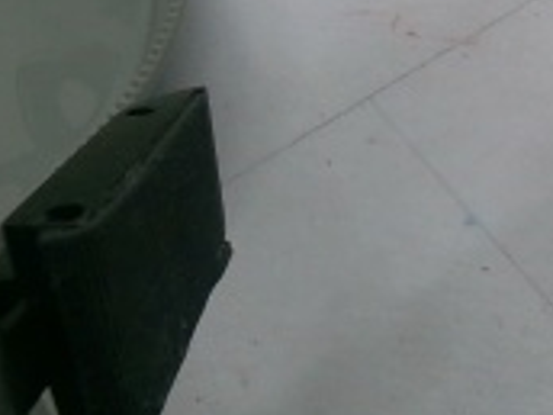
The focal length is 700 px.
closer: the spot at pixel <548, 310> or the spot at pixel <165, 304>: The spot at pixel <165, 304>
closer: the spot at pixel <387, 59> or the spot at pixel <159, 287>: The spot at pixel <159, 287>
closer: the spot at pixel <126, 178> or the spot at pixel <332, 17>: The spot at pixel <126, 178>
the spot at pixel <397, 78> distance from lens: 17.8 cm
the spot at pixel <165, 304>–the spot at pixel <126, 178> distance: 1.7 cm
